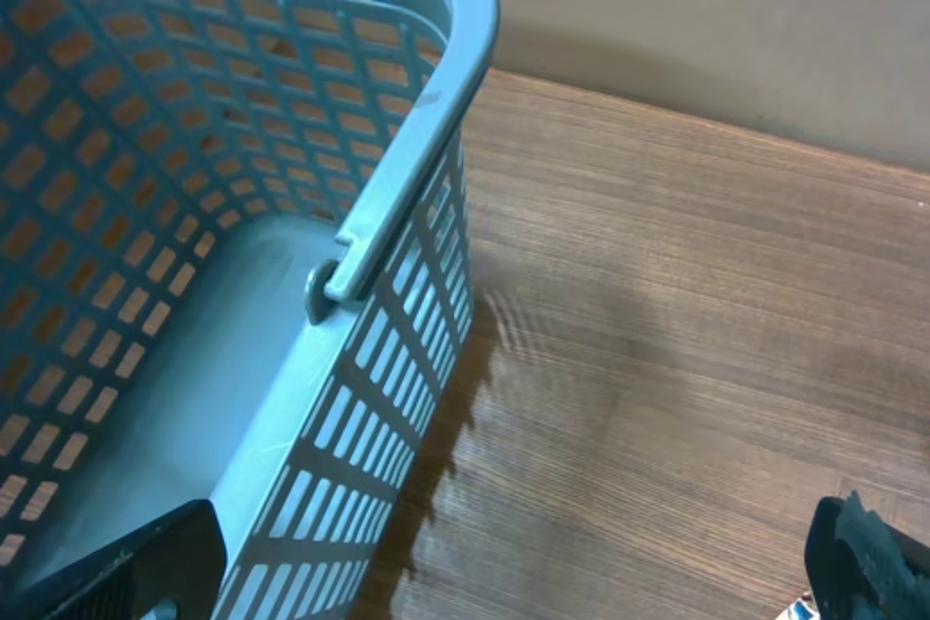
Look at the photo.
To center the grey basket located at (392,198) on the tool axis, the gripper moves 0.041 metres to the left and 0.025 metres up.
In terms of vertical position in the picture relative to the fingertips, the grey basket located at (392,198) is further up.
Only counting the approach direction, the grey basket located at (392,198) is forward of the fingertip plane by 0.120 metres.
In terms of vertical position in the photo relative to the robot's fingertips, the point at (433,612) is further down.
